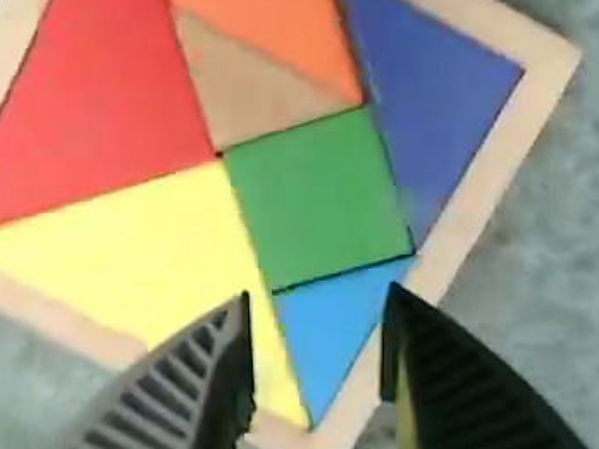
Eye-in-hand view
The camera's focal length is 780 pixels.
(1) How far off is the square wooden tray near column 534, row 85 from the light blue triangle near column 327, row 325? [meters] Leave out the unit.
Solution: 0.067
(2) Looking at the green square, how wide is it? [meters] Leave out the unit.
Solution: 0.033
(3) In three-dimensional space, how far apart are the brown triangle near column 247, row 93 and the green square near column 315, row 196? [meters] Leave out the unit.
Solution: 0.026
